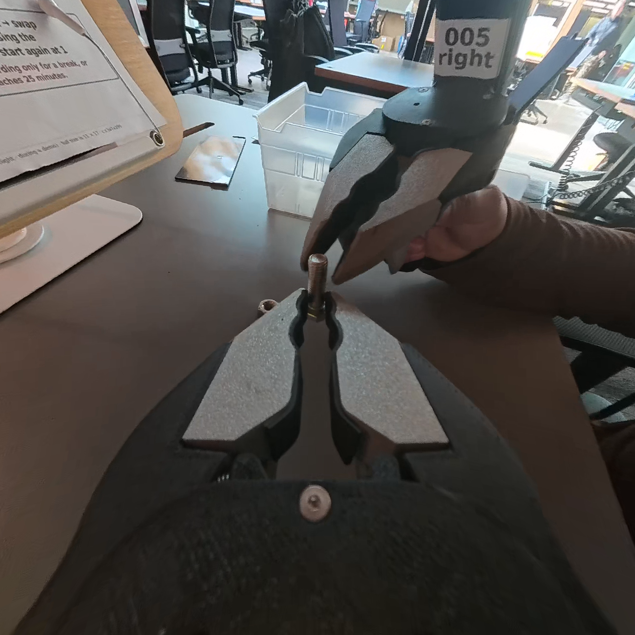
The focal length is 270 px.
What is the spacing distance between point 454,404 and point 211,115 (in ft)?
2.384

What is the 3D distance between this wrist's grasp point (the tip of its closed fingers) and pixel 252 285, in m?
0.125

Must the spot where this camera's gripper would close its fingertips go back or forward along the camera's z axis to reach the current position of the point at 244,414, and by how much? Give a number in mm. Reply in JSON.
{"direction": "back", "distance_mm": 82}

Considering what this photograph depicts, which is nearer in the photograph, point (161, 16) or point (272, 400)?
point (272, 400)

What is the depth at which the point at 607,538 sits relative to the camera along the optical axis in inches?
6.24

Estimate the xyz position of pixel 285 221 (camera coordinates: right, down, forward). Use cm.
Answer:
(-4.1, -12.3, 34.1)

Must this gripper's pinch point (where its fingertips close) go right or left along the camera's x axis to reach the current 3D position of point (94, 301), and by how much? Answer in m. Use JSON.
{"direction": "left", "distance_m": 0.187}

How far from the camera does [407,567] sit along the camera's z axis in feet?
0.139

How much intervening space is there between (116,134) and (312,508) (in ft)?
0.957

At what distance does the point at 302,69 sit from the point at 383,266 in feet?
6.312

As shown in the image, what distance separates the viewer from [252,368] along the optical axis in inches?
3.34

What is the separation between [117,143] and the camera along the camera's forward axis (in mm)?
203

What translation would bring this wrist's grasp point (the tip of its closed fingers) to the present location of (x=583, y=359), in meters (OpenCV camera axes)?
(0.423, 0.082, 0.271)

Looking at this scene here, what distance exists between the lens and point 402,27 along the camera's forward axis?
422.9cm

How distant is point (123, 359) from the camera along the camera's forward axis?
19.3 centimetres

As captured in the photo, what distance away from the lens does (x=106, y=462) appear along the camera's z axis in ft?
0.500

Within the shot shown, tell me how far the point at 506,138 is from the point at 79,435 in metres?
0.296

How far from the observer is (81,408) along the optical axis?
16.9 centimetres

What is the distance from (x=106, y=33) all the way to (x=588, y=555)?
0.502 metres

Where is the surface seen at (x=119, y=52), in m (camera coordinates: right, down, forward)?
(-0.170, -0.228, 0.229)

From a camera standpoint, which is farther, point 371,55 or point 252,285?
point 371,55

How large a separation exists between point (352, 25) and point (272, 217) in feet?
22.137

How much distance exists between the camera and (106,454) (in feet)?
0.508

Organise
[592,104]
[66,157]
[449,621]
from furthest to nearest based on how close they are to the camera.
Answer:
[592,104] > [66,157] > [449,621]

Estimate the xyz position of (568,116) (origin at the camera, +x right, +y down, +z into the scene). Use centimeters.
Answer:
(384.5, -308.5, 408.3)

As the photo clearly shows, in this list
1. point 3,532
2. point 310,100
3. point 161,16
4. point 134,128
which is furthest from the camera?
point 161,16

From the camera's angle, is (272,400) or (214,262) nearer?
(272,400)
